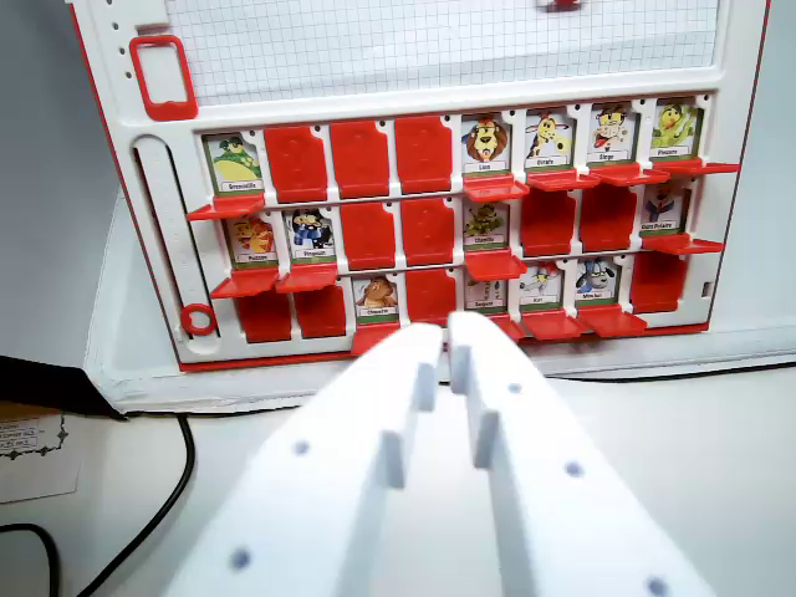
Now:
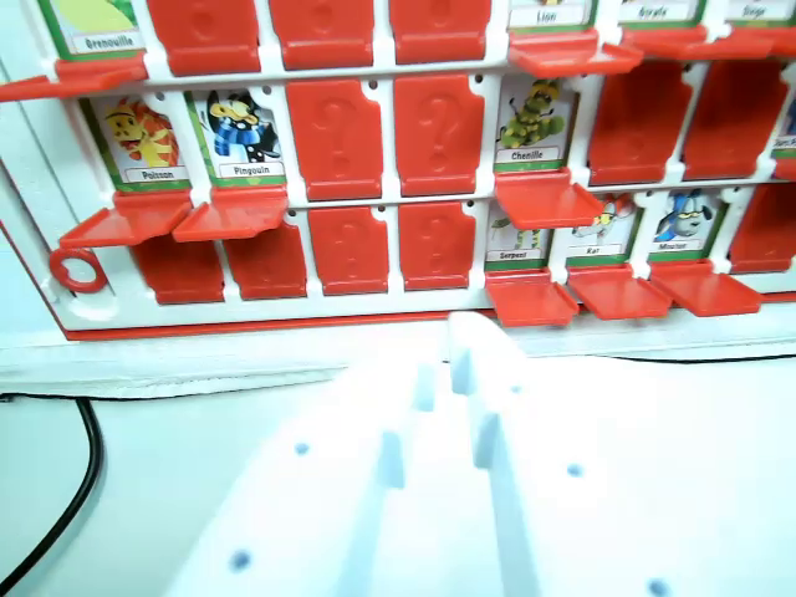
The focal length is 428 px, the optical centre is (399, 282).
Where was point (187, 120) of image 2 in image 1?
[281, 226]
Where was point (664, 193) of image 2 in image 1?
[574, 260]
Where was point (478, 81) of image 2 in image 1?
[448, 201]
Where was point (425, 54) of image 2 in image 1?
[418, 188]
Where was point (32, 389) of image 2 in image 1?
[151, 408]
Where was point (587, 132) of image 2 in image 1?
[517, 226]
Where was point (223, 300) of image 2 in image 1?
[290, 338]
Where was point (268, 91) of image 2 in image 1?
[329, 209]
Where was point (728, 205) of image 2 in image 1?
[621, 267]
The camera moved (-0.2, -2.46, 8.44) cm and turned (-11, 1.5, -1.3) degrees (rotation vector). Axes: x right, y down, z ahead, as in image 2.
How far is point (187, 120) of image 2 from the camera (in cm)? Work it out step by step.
Same point in image 1: (281, 226)
Lens distortion: small
Without the rotation = (281, 226) rotated by (11, -1.5, 1.3) degrees = (265, 135)
Parallax in x = 265 - 187 = 78 px
Pixels from centre = 265 - 399 = -134 px
Depth = (focal length · move right - pixels from centre · move ahead) / parallax = (428 · (-0.2) - (-134) · 8.44) / 78 = (-85.6 - (-1130.96)) / 78 = 1045.36 / 78 = 13.4 cm
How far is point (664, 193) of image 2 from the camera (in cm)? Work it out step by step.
Same point in image 1: (574, 260)
Lens distortion: small
Without the rotation = (574, 260) rotated by (11, -1.5, 1.3) degrees = (567, 180)
Parallax in x = 567 - 664 = -97 px
Pixels from centre = 567 - 399 = 168 px
Depth = (focal length · move right - pixels from centre · move ahead) / parallax = (428 · (-0.2) - 168 · 8.44) / (-97) = (-85.6 - 1417.92) / (-97) = -1503.52 / (-97) = 15.5 cm
